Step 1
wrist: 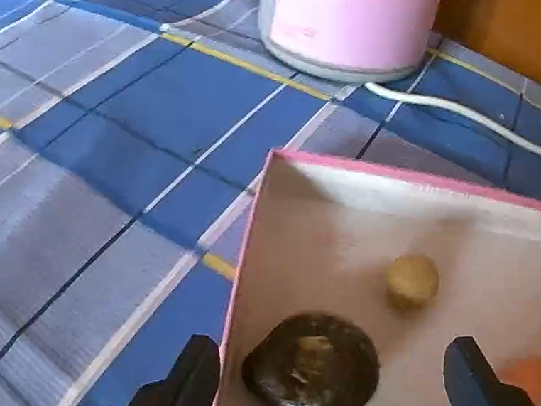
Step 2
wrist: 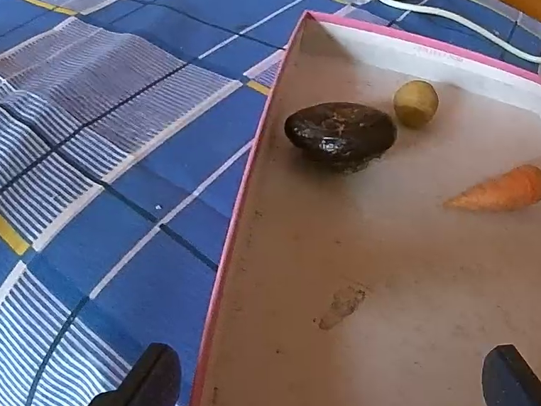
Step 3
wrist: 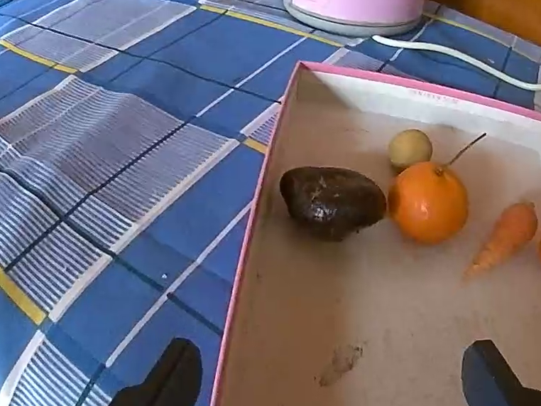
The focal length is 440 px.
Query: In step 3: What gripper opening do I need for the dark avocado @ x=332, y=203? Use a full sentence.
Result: The width of the dark avocado @ x=332, y=203 is 4.8 cm.
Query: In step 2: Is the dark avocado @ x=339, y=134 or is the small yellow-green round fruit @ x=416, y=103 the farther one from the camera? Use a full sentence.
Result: In terms of distance to the camera, between the dark avocado @ x=339, y=134 and the small yellow-green round fruit @ x=416, y=103 the larger belongs to the small yellow-green round fruit.
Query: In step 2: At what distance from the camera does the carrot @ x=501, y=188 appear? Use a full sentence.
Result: Relative to the camera, the carrot @ x=501, y=188 sits at a depth of 21.2 cm.
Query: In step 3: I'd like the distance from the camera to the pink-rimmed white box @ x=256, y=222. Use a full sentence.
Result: In camera coordinates, the pink-rimmed white box @ x=256, y=222 has a depth of 19.0 cm.
